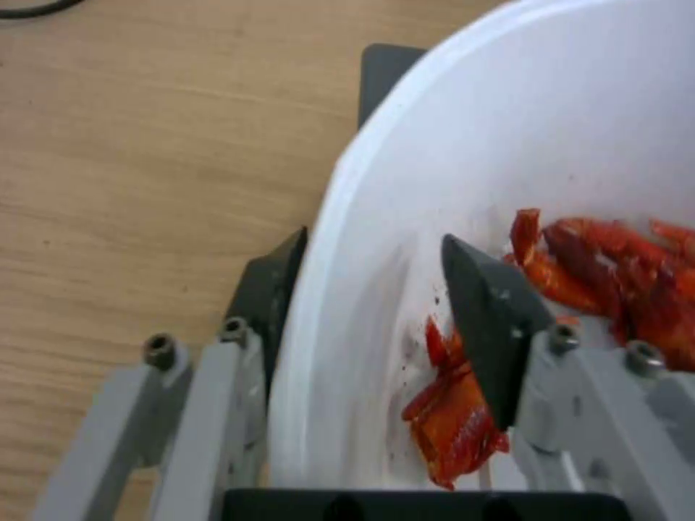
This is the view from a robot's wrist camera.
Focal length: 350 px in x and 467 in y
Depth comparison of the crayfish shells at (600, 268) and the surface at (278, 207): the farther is the surface at (278, 207).
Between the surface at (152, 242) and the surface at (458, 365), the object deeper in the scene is the surface at (152, 242).
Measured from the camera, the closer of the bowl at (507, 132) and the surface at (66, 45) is the bowl at (507, 132).
